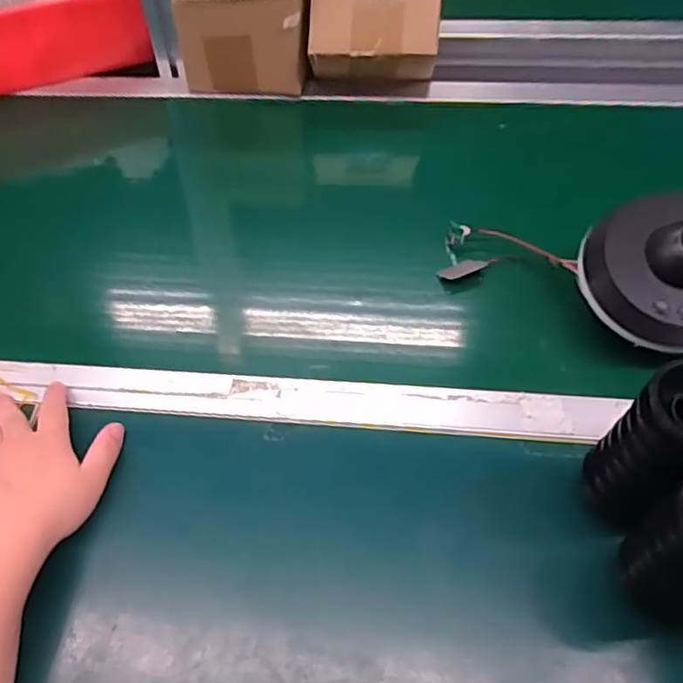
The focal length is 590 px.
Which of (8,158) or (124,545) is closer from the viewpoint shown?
(124,545)

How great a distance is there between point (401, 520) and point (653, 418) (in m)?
0.166

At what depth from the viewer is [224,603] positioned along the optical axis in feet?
1.188

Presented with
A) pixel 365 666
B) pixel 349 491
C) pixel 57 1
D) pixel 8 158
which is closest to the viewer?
pixel 365 666

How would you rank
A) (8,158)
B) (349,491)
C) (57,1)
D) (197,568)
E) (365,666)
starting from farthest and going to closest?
(8,158) → (57,1) → (349,491) → (197,568) → (365,666)

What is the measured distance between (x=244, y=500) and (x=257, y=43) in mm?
524

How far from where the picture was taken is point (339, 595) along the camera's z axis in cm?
36.8

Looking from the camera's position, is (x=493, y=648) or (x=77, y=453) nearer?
(x=493, y=648)

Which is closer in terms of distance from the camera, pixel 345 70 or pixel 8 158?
pixel 345 70

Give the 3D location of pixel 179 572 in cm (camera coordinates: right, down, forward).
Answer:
(-10.9, 15.6, 37.3)

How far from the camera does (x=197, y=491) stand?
41.2 cm

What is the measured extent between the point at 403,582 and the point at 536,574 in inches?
3.41

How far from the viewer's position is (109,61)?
0.754m

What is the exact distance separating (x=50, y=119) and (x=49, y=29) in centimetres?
16.8

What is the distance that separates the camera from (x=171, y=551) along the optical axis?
382 mm

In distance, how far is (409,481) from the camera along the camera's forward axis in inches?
16.55

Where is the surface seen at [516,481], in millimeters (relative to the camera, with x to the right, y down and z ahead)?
(126, 104, 429)

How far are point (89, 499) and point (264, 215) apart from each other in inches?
23.66

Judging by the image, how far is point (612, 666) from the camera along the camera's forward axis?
34.4 centimetres

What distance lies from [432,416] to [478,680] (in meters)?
0.188

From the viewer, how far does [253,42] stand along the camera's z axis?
70.3 centimetres

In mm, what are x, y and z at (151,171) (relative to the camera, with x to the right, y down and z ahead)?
(-281, -242, 904)

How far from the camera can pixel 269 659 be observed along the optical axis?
33.9cm
